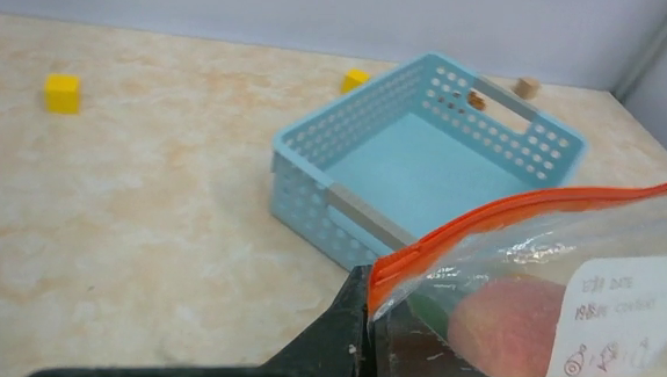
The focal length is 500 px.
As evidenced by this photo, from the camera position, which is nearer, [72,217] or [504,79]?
[72,217]

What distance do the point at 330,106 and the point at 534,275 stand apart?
1.017 ft

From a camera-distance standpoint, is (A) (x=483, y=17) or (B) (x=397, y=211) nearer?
(B) (x=397, y=211)

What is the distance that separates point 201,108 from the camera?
0.539 m

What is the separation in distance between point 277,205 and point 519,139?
300 mm

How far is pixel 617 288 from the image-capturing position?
0.181 meters

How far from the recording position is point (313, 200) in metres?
0.395

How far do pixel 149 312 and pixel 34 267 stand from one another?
0.085 metres

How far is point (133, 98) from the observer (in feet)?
1.719

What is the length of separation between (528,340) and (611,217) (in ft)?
0.177

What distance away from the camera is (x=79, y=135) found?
18.34 inches

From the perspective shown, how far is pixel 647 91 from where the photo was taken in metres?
0.859

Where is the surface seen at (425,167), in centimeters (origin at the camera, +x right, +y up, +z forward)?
(10.3, 2.3, 55.7)

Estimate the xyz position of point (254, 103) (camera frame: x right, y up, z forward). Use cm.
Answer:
(-8.5, 9.3, 56.8)

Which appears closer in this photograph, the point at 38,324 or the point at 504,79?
the point at 38,324

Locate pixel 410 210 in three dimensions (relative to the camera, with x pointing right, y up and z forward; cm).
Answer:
(7.7, -2.2, 49.8)

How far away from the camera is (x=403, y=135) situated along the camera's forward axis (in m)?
0.593

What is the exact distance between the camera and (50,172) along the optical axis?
16.77 inches

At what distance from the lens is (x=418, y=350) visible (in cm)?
8.6

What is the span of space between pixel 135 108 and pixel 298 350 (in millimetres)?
476

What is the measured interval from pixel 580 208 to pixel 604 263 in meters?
0.030

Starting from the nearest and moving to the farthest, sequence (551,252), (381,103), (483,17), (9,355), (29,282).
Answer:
(551,252)
(9,355)
(29,282)
(381,103)
(483,17)

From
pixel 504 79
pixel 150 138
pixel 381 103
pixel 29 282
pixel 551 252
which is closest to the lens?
pixel 551 252
